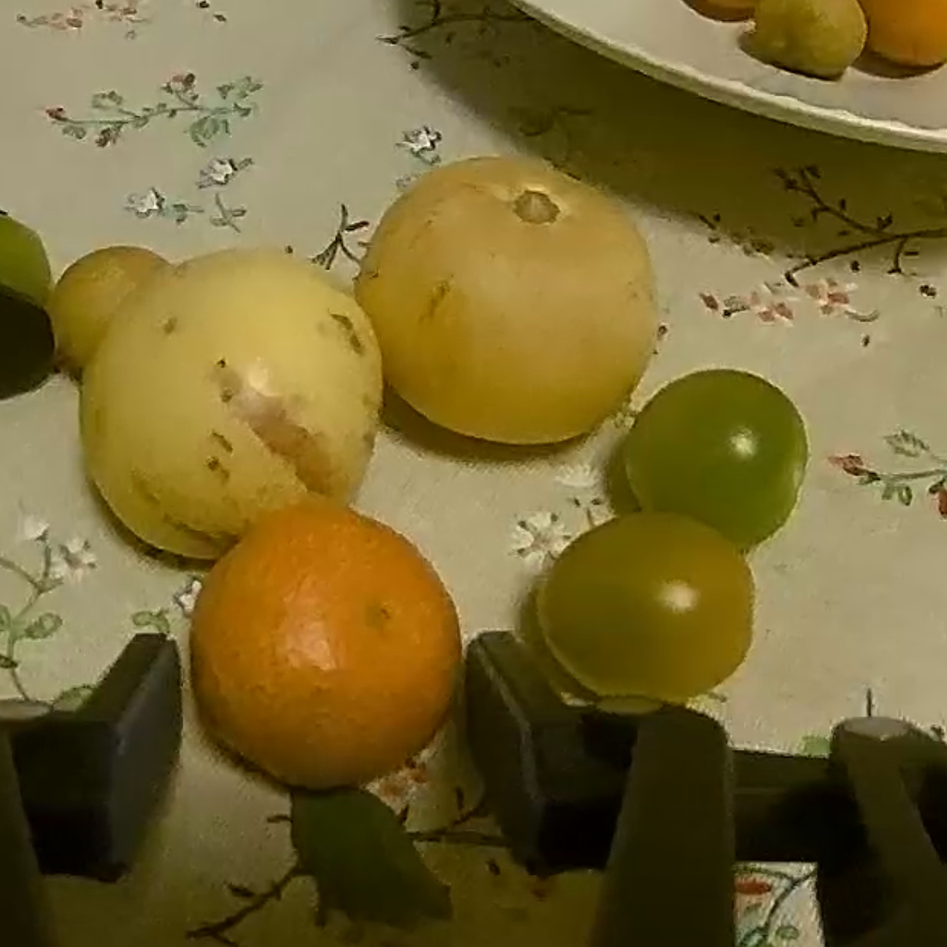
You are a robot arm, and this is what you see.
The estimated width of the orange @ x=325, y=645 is 0.037 m.
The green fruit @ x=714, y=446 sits 0.171 m from the camera.
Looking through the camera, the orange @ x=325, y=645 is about 0.144 m away.
